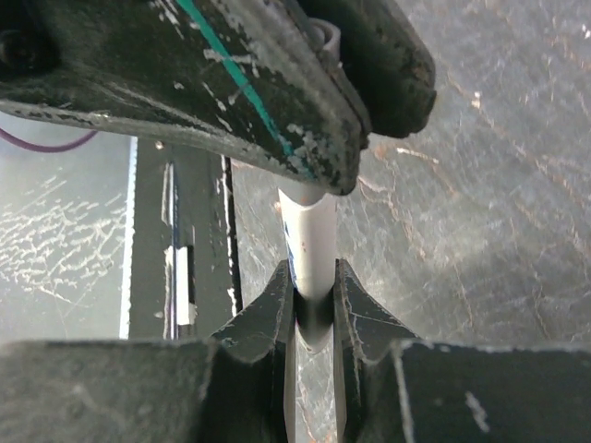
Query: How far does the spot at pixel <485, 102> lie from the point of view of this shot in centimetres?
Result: The spot at pixel <485, 102> is at a depth of 26.4 cm.
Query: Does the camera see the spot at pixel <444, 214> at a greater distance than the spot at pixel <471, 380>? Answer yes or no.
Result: Yes
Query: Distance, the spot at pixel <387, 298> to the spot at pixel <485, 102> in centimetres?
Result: The spot at pixel <485, 102> lies at a distance from the spot at pixel <387, 298> of about 14.9 cm.
